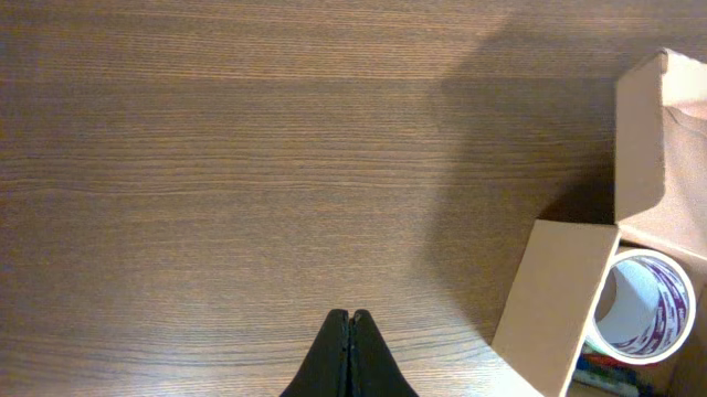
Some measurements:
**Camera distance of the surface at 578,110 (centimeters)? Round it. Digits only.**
36

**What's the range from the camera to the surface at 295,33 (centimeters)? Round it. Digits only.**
34

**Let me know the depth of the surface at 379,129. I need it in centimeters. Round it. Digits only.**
35

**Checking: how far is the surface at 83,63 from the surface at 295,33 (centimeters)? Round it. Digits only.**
20

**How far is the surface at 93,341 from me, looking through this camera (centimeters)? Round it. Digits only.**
33

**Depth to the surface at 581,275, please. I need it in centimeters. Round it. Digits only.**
26

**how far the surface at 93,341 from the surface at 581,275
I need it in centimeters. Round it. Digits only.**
42

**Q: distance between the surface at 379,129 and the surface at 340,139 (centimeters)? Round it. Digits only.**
4

